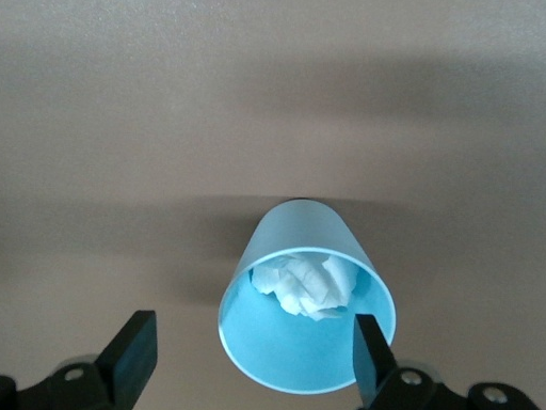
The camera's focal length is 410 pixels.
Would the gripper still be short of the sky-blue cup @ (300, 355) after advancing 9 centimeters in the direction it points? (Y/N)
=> N.
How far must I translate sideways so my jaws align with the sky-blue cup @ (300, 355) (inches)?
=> Probably 0.8 inches right.
